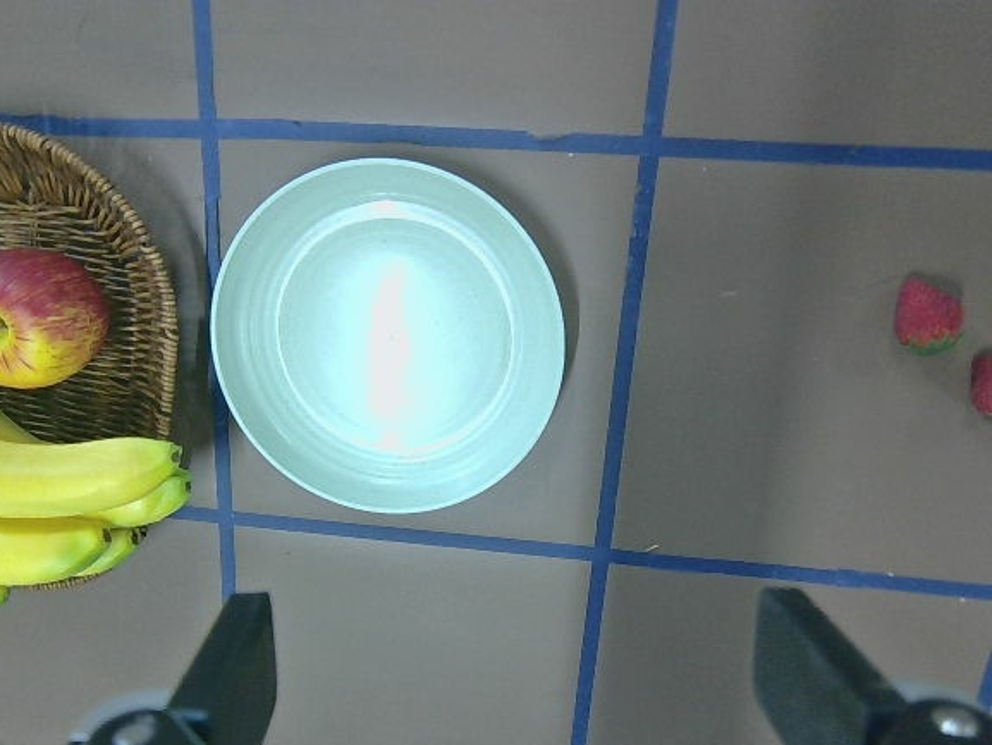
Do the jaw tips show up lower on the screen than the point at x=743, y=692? no
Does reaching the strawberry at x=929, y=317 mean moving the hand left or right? right
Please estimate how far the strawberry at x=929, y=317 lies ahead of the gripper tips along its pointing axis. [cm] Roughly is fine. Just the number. 26
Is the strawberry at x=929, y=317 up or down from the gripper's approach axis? up
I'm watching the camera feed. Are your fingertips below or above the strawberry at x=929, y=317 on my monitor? below
